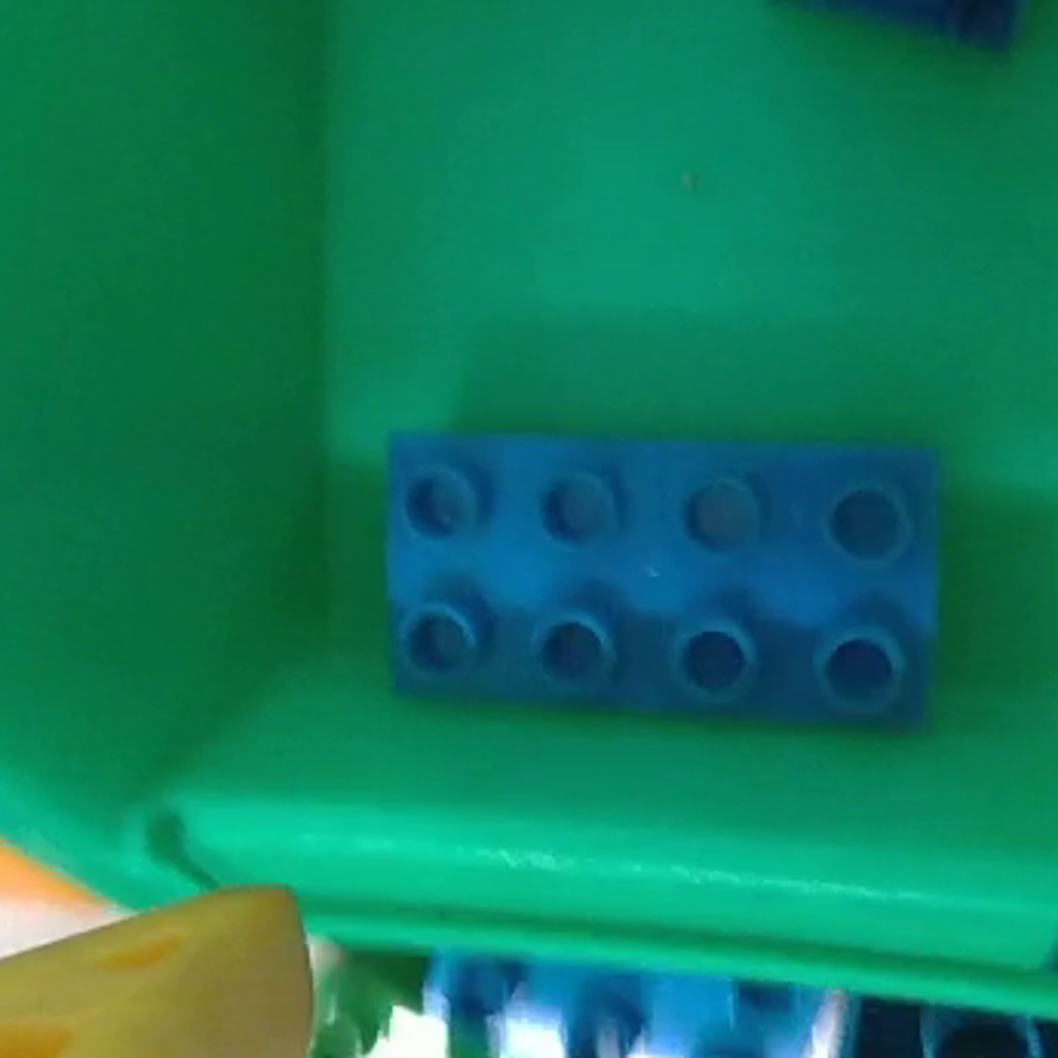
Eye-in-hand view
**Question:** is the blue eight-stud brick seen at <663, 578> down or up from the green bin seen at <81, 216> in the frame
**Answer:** down

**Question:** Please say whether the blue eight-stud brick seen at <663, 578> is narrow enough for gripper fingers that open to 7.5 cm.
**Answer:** yes

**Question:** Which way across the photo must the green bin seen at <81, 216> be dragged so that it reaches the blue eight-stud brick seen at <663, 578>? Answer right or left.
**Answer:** right

